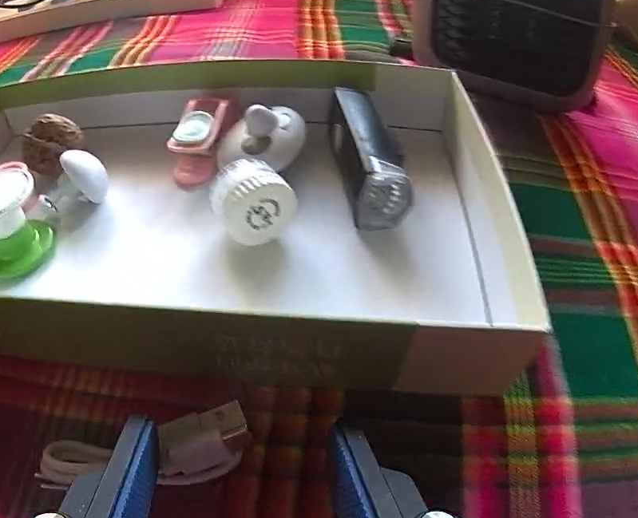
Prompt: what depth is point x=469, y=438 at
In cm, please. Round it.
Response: about 13 cm

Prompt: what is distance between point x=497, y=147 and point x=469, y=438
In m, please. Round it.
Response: about 0.16 m

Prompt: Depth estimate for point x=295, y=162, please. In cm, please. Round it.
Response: about 21 cm

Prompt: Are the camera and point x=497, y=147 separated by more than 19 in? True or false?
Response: false

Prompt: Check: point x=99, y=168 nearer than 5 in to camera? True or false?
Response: false

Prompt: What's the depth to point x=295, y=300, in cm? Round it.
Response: about 16 cm

